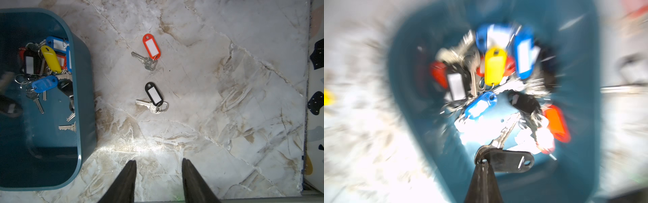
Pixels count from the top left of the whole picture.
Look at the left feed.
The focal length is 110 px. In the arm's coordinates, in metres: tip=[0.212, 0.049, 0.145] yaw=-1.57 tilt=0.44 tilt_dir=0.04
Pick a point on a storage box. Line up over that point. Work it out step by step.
Storage box: pixel (83, 88)
Spot straight below the gripper: (162, 126)
Gap right in the image ≈ -0.125 m
Gap up in the image ≈ 0.068 m
Image right, in the arm's axes = (cos(yaw), sin(yaw)) = (cos(-1.57), sin(-1.57)) = (0.001, -1.000)
Image up, in the arm's axes = (-sin(yaw), cos(yaw)) = (1.000, 0.001)
Move = gap right × image right + gap up × image up = -0.125 × (0.001, -1.000) + 0.068 × (1.000, 0.001) = (0.068, 0.125) m
New position = tip + move = (0.212, 0.049) + (0.068, 0.125) = (0.280, 0.174) m
Distance to move = √(0.068² + 0.125²) = 0.142 m
Lined up to begin with (within 0.02 m)? 0.142 ≥ 0.02, so no
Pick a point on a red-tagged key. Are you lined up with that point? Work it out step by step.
Red-tagged key: pixel (151, 46)
Spot straight below the gripper: (162, 126)
Gap right in the image ≈ -0.020 m
Gap up in the image ≈ 0.145 m
Image right, in the arm's axes = (cos(yaw), sin(yaw)) = (cos(-1.57), sin(-1.57)) = (0.001, -1.000)
Image up, in the arm's axes = (-sin(yaw), cos(yaw)) = (1.000, 0.001)
Move = gap right × image right + gap up × image up = -0.020 × (0.001, -1.000) + 0.145 × (1.000, 0.001) = (0.145, 0.020) m
New position = tip + move = (0.212, 0.049) + (0.145, 0.020) = (0.357, 0.069) m
Distance to move = √(0.145² + 0.020²) = 0.146 m
Lined up (within 0.02 m)? 0.146 ≥ 0.02, so no
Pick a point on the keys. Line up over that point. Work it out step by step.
Keys: pixel (50, 58)
Spot straight below the gripper: (162, 126)
Gap right in the image ≈ -0.199 m
Gap up in the image ≈ 0.119 m
Image right, in the arm's axes = (cos(yaw), sin(yaw)) = (cos(-1.57), sin(-1.57)) = (0.001, -1.000)
Image up, in the arm's axes = (-sin(yaw), cos(yaw)) = (1.000, 0.001)
Move = gap right × image right + gap up × image up = -0.199 × (0.001, -1.000) + 0.119 × (1.000, 0.001) = (0.119, 0.199) m
New position = tip + move = (0.212, 0.049) + (0.119, 0.199) = (0.331, 0.248) m
Distance to move = √(0.119² + 0.199²) = 0.232 m
Lined up to begin with (within 0.02 m)? 0.232 ≥ 0.02, so no
